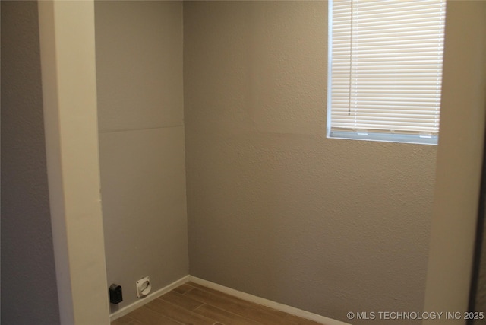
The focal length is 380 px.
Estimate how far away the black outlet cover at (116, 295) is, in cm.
248.4
